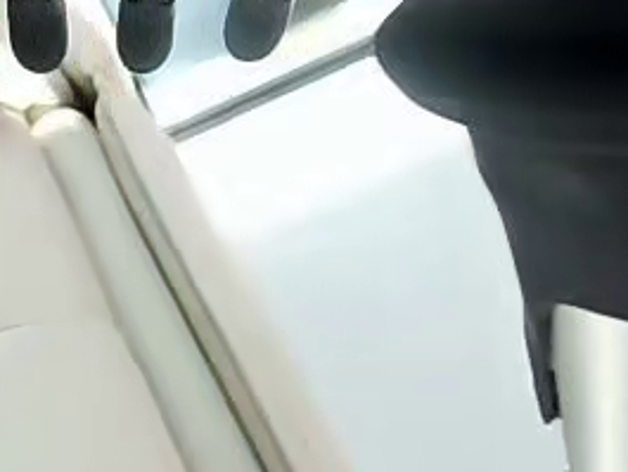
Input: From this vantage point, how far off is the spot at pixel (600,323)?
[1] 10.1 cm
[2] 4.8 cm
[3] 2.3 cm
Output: [1]
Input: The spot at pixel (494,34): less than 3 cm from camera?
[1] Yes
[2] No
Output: [2]
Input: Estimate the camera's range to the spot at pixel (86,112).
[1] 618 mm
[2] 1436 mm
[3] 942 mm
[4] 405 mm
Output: [1]
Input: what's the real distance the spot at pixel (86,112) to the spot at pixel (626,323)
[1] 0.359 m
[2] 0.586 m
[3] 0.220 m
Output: [2]
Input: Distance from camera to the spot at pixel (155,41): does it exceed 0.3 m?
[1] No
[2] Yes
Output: [1]
